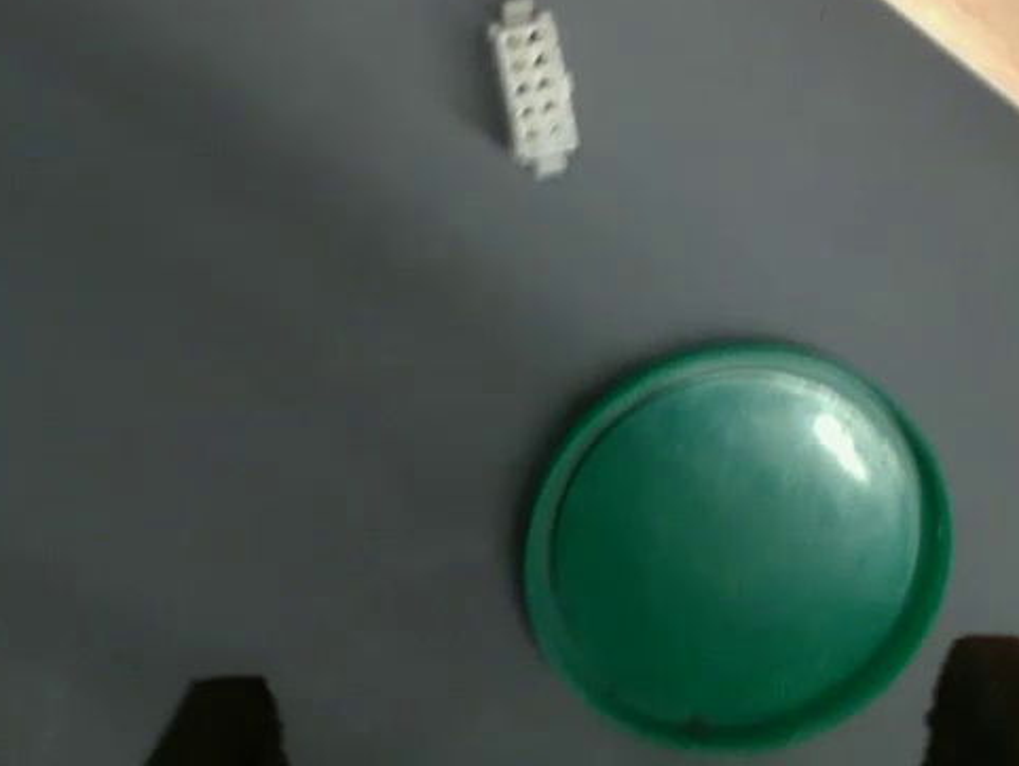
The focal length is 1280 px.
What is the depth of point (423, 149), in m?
0.25
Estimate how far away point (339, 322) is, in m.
0.25
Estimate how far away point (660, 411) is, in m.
0.26
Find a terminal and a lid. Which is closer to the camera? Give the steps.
Terminal: at (531, 89), depth: about 22.6 cm
Lid: at (738, 540), depth: about 26.6 cm
Comparison: 22.6 < 26.6
Answer: terminal
